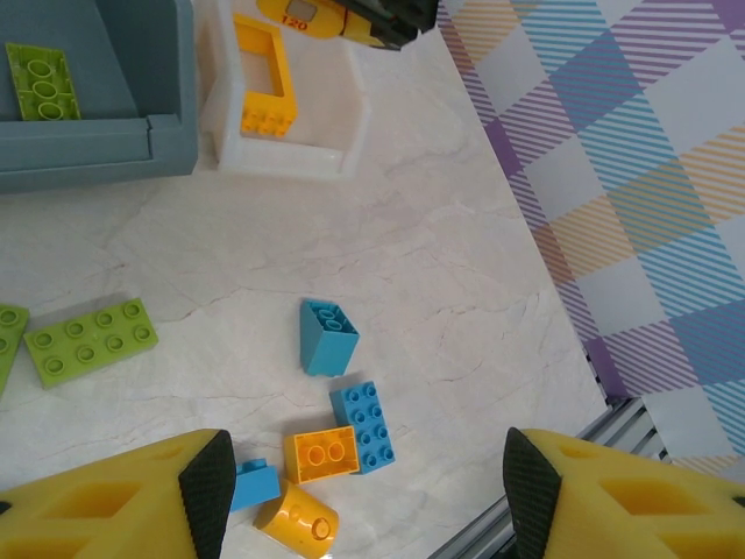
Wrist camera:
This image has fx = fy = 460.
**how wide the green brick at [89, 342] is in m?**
0.032 m

